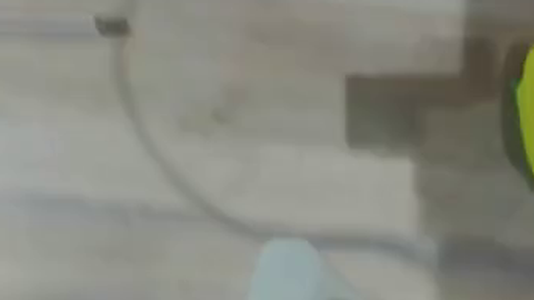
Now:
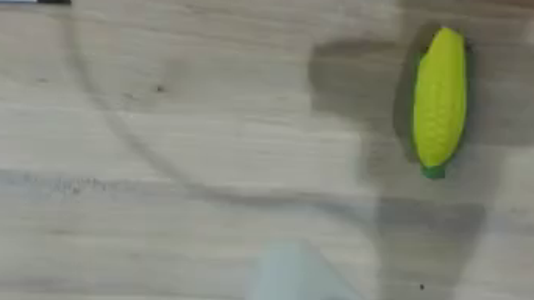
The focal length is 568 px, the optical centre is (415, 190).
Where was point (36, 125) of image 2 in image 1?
[91, 151]
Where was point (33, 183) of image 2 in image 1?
[86, 211]
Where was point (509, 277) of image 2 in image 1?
out of view
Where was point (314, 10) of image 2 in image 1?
[384, 32]
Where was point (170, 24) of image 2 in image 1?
[230, 46]
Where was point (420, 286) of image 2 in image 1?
out of view
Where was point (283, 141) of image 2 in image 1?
[345, 175]
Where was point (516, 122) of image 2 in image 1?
out of view
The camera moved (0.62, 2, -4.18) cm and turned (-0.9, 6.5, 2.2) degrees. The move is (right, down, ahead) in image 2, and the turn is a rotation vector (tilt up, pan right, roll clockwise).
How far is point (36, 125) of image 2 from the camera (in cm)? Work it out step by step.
Match in image 1: (91, 151)
Lens distortion: small
Without the rotation = (91, 151) rotated by (0.9, -6.5, -2.2) degrees = (-3, 153)
Shift in x = -3 - 36 = -39 px
Pixels from centre = -3 - 415 = -418 px
Depth = (focal length * move right - pixels from centre * move ahead) / shift = (568 * 0.62 - (-418) * (-4.18)) / (-39) = (352.16 - 1747.24) / (-39) = -1395.08 / (-39) = 35.8 cm
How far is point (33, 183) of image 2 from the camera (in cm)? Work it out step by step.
Match in image 1: (86, 211)
Lens distortion: small
Without the rotation = (86, 211) rotated by (0.9, -6.5, -2.2) degrees = (-5, 218)
Shift in x = -5 - 33 = -38 px
Pixels from centre = -5 - 415 = -420 px
Depth = (focal length * move right - pixels from centre * move ahead) / shift = (568 * 0.62 - (-420) * (-4.18)) / (-38) = (352.16 - 1755.6) / (-38) = -1403.44 / (-38) = 36.9 cm
